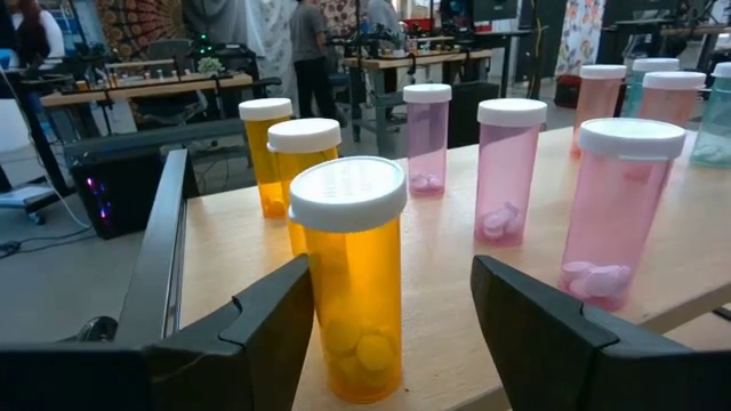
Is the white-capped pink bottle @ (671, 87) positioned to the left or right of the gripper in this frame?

Going by the photo, right.

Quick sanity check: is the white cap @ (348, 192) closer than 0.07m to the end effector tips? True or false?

true

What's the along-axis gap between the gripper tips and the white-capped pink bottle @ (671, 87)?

It's 11.1cm.

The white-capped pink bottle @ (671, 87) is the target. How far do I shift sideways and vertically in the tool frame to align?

The gripper should go 15.3cm to the right and 4.9cm up.

